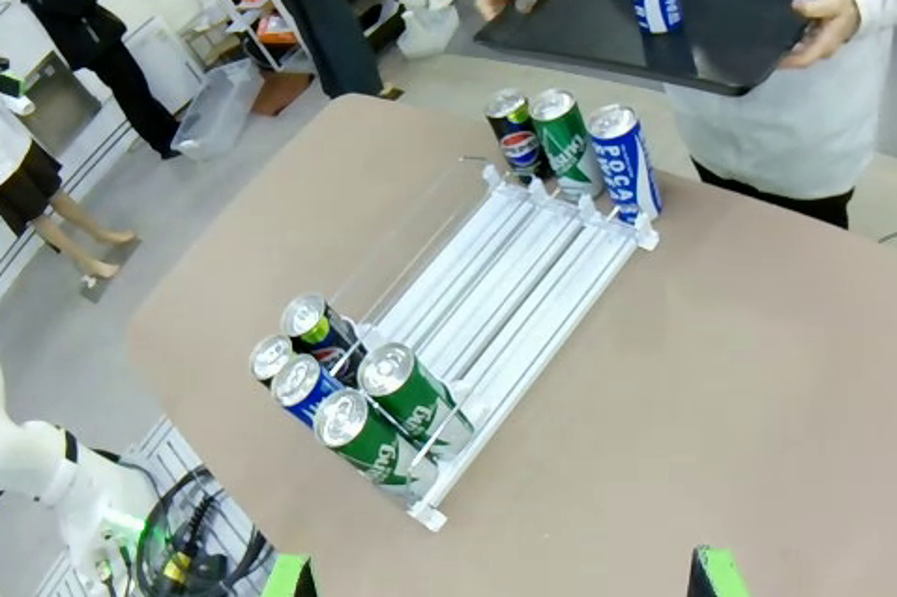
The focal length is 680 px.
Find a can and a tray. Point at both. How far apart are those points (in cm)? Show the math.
Can: at (617, 130), depth ≈ 63.2 cm
Tray: at (740, 27), depth ≈ 63.1 cm
Offset across the image ≈ 18.5 cm
Depth offset = 63.2 − 63.1 = 0.1 cm
Distance = √(offset across the image² + depth offset²) = √(18.5² + 0.1²) = 18.5 cm
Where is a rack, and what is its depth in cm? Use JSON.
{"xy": [500, 287], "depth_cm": 74.2}
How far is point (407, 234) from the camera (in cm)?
85.5
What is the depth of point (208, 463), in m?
0.77
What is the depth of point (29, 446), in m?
0.74
